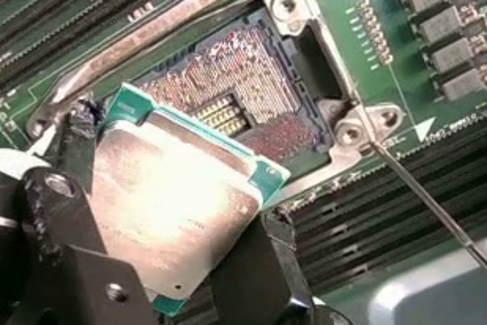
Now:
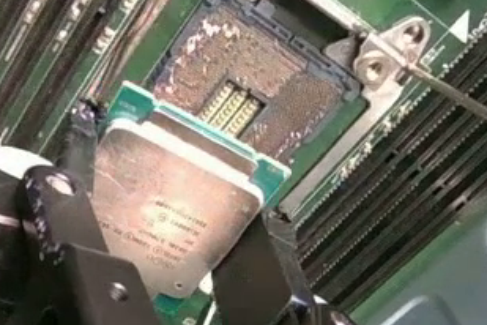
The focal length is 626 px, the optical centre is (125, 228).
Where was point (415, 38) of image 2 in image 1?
[387, 122]
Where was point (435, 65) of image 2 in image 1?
[392, 150]
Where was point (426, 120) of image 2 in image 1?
[368, 192]
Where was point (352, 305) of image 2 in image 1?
out of view
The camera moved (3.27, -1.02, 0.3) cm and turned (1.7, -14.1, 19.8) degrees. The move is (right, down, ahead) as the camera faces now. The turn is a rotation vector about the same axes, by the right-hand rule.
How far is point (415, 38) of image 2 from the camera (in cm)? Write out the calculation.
In image 1: (387, 122)
Lens distortion: small
Corrected for the turn = (387, 122) rotated by (-1.7, 14.1, -19.8) degrees = (528, 5)
Shift in x = 528 − 415 = 113 px
Pixels from centre = 528 − 125 = 403 px
Depth = (focal length × move right − pixels from centre × move ahead) ÷ shift = (626 × 3.27 − 403 × 0.3) ÷ 113 = (2047.02 − 120.9) ÷ 113 = 1926.12 ÷ 113 = 17.0 cm
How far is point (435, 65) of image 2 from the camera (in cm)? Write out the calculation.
In image 1: (392, 150)
Lens distortion: small
Corrected for the turn = (392, 150) rotated by (-1.7, 14.1, -19.8) degrees = (546, 32)
Shift in x = 546 − 435 = 111 px
Pixels from centre = 546 − 125 = 421 px
Depth = (focal length × move right − pixels from centre × move ahead) ÷ shift = (626 × 3.27 − 421 × 0.3) ÷ 111 = (2047.02 − 126.3) ÷ 111 = 1920.72 ÷ 111 = 17.3 cm
